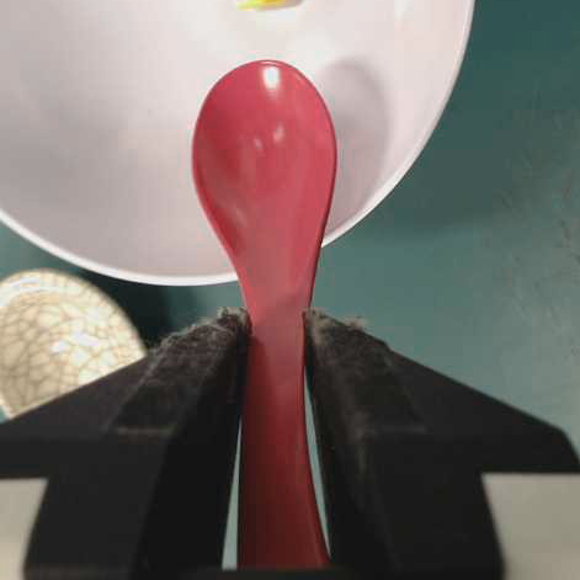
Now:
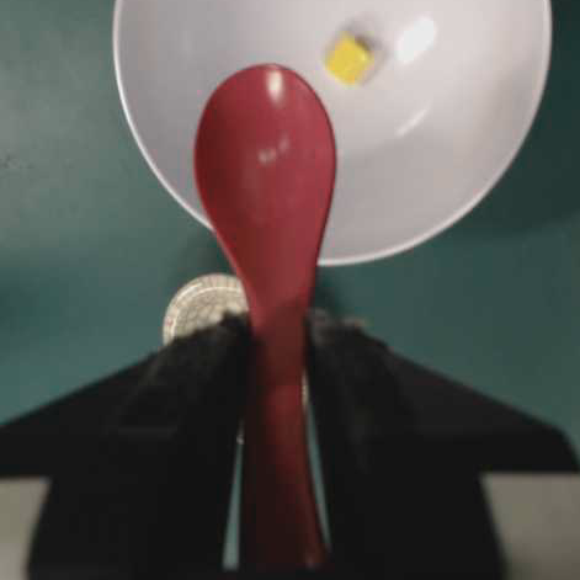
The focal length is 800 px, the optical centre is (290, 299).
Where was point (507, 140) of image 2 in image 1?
[409, 154]
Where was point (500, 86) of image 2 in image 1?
[404, 74]
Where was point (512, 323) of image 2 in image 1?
[408, 350]
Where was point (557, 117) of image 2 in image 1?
[474, 106]
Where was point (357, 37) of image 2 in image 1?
out of view
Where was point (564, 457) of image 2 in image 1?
on the gripper
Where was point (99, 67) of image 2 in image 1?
out of view
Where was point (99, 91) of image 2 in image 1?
out of view
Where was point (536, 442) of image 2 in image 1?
on the gripper
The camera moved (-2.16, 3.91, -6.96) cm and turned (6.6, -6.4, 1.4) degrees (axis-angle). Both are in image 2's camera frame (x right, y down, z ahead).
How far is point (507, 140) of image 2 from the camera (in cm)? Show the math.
Same point in image 1: (409, 154)
Lens distortion: small
With the camera's turn undone = (409, 154) rotated by (-6.6, 6.4, -1.4) degrees = (497, 242)
Parallax in y = 242 - 140 = 102 px
Pixels from centre = 242 - 299 = -57 px
Depth = (focal length * move down - pixels from centre * move ahead) / parallax = (800 * 3.91 - (-57) * (-6.96)) / 102 = (3128 - 396.72) / 102 = 2731.28 / 102 = 26.8 cm
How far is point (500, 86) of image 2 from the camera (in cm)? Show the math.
Same point in image 1: (404, 74)
Lens distortion: small
With the camera's turn undone = (404, 74) rotated by (-6.6, 6.4, -1.4) degrees = (488, 163)
Parallax in y = 163 - 86 = 77 px
Pixels from centre = 163 - 299 = -136 px
Depth = (focal length * move down - pixels from centre * move ahead) / parallax = (800 * 3.91 - (-136) * (-6.96)) / 77 = (3128 - 946.56) / 77 = 2181.44 / 77 = 28.3 cm
